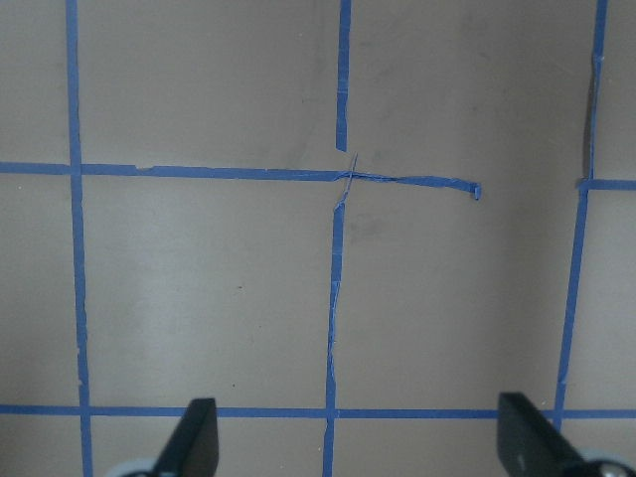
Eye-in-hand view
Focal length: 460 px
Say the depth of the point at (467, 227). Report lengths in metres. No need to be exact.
Estimated at 0.45 metres.
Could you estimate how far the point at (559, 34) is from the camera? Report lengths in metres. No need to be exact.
0.42 metres.
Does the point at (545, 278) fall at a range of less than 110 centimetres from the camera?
Yes.
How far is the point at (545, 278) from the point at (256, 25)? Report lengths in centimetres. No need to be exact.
About 36 centimetres.
